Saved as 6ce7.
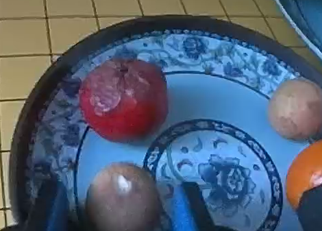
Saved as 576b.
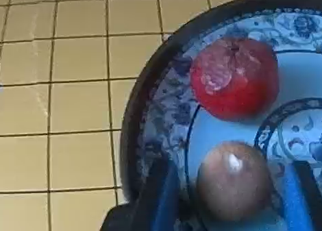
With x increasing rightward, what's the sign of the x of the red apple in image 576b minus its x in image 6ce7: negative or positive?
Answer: Positive
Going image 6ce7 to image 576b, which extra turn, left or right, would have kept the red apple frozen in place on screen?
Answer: Right
